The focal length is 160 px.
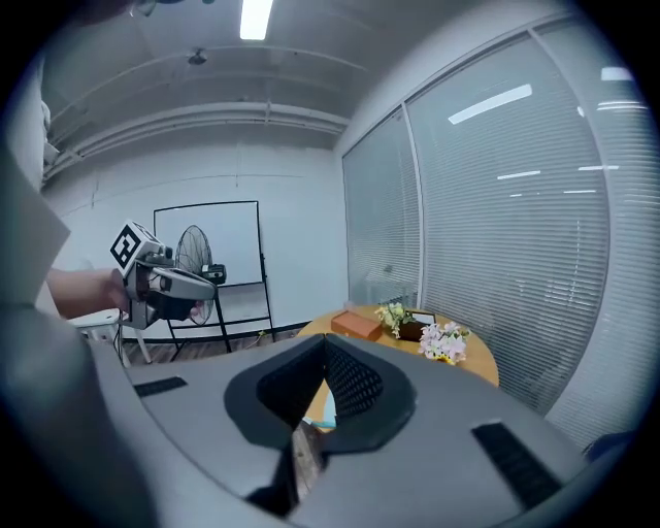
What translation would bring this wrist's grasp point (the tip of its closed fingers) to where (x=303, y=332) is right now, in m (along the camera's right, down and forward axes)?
(-0.143, 0.376, 0.768)

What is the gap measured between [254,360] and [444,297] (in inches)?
48.85

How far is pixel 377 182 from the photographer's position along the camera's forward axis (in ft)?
4.769

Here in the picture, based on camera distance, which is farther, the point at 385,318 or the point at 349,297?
the point at 349,297

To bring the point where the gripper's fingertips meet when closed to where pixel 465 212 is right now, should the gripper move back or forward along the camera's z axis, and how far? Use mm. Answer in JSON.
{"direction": "forward", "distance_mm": 648}

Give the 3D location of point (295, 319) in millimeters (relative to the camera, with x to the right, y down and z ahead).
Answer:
(-493, 864, 2192)

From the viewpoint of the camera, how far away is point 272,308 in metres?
2.060

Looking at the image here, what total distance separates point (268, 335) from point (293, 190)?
83.26 inches

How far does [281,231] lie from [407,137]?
176.0 cm

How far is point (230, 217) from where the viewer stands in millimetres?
1543

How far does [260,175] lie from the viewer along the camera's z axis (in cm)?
187.2

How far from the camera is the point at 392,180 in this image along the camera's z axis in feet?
4.185

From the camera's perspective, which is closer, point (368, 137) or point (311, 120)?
point (368, 137)

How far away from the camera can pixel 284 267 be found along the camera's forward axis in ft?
6.785

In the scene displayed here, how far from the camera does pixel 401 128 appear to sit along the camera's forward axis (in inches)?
40.63

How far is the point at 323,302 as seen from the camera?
232.6 cm

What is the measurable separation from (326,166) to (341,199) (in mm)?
616

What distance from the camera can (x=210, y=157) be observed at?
1.580 meters

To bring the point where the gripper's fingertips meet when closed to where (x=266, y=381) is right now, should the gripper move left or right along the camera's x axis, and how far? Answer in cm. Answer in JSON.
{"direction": "left", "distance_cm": 2.0}

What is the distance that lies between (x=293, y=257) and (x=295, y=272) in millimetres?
217

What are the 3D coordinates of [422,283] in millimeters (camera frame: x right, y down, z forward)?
(726, 175, 1102)

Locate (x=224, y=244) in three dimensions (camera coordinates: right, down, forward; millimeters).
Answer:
(-1168, -176, 1550)

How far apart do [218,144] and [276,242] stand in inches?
65.21

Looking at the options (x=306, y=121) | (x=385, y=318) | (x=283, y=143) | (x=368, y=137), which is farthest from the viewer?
(x=283, y=143)

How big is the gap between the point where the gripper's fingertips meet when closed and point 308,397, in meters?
0.046

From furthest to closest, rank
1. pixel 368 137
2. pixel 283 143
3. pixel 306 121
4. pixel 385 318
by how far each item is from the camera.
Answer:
pixel 283 143
pixel 306 121
pixel 368 137
pixel 385 318

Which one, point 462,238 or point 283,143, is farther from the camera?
point 283,143
